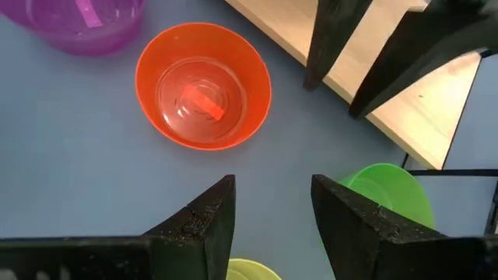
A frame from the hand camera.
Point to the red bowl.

(204,85)

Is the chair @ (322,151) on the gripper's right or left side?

No chair in view, so I can't say.

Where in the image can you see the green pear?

I don't see a green pear.

